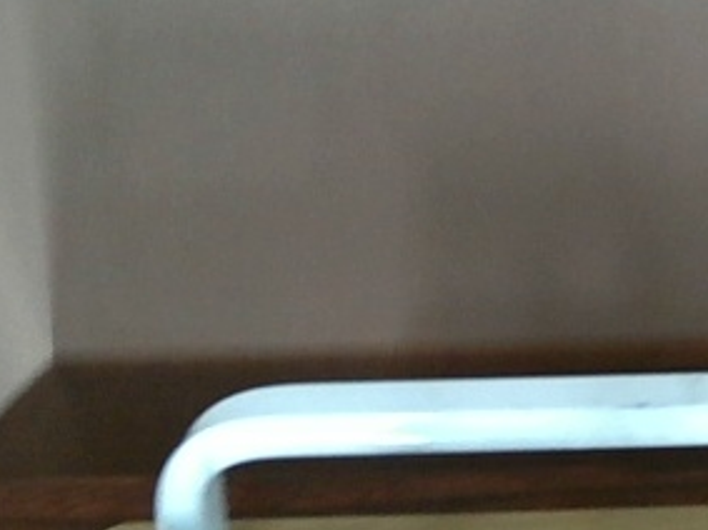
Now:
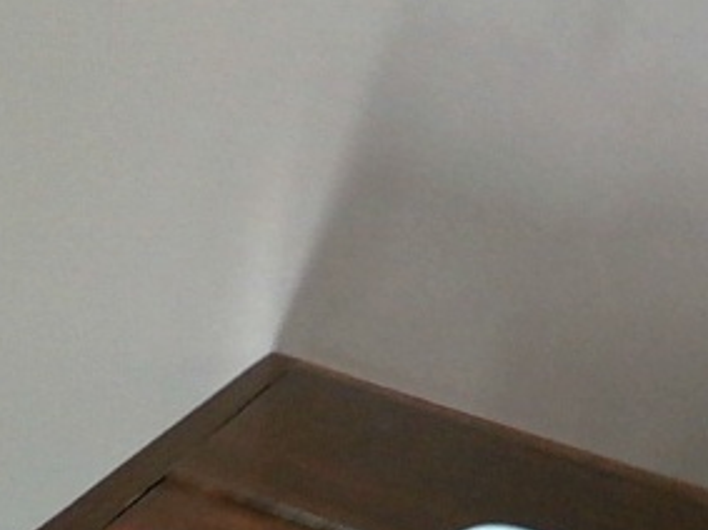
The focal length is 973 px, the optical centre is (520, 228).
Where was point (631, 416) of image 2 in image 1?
[479, 289]
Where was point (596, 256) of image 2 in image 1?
[374, 125]
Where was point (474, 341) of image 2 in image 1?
[275, 266]
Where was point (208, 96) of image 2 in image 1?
out of view
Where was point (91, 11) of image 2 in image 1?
out of view
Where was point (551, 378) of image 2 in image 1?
[376, 278]
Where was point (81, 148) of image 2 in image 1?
out of view
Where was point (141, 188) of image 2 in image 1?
out of view
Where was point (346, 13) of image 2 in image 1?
out of view
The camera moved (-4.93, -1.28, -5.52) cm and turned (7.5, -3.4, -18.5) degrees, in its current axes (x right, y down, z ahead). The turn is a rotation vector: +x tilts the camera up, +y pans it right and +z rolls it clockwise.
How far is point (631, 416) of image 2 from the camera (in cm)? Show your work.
Match in image 1: (479, 289)
Lens distortion: small
With the camera's turn undone = (479, 289) rotated by (-7.5, 3.4, 18.5) degrees = (498, 409)
Parallax in x = 498 - 631 = -133 px
Pixels from centre = 498 - 520 = -22 px
Depth = (focal length · move right - pixels from centre · move ahead) / parallax = (973 · (-4.93) - (-22) · (-5.52)) / (-133) = (-4796.89 - 121.44) / (-133) = -4918.33 / (-133) = 37.0 cm
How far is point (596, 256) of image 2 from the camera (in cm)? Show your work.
Match in image 1: (374, 125)
Lens distortion: small
With the camera's turn undone = (374, 125) rotated by (-7.5, 3.4, 18.5) degrees = (452, 220)
Parallax in x = 452 - 596 = -144 px
Pixels from centre = 452 - 520 = -68 px
Depth = (focal length · move right - pixels from centre · move ahead) / parallax = (973 · (-4.93) - (-68) · (-5.52)) / (-144) = (-4796.89 - 375.36) / (-144) = -5172.25 / (-144) = 35.9 cm
